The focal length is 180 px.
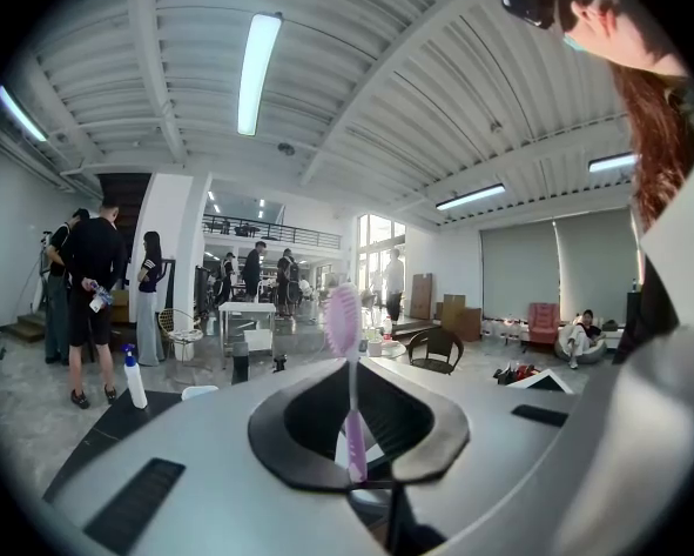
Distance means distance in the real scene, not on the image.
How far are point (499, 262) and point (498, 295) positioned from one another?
0.73 meters

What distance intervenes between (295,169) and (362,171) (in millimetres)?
1024

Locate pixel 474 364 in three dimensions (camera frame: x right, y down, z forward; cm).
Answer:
(192.6, 132.7, 215.3)

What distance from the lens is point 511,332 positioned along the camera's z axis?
2616 millimetres

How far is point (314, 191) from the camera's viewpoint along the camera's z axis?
2.69 meters

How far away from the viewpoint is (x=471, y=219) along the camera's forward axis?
139.25 inches

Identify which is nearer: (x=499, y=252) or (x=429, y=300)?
(x=499, y=252)

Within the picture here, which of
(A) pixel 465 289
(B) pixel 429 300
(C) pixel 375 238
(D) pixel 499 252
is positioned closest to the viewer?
(D) pixel 499 252

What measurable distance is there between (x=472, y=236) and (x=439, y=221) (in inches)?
36.04

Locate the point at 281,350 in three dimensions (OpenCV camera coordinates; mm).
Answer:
(-981, 1086, 2440)

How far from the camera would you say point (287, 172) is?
2431 millimetres

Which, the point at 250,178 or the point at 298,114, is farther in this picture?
the point at 250,178

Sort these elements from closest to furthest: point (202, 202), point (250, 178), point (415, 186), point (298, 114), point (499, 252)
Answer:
point (298, 114) → point (202, 202) → point (250, 178) → point (415, 186) → point (499, 252)

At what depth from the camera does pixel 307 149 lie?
1967 millimetres

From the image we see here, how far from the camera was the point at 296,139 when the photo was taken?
69.35 inches

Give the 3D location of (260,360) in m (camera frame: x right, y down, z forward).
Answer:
(-1.166, 1.104, 2.114)

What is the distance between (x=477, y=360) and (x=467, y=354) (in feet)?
0.85

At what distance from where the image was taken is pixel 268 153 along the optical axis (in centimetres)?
199.0

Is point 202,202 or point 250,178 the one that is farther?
point 250,178

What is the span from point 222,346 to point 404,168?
11.177ft

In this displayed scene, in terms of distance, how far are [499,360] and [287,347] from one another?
11.140ft

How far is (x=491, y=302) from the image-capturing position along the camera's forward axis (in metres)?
3.25

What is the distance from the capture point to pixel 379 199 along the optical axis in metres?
3.29
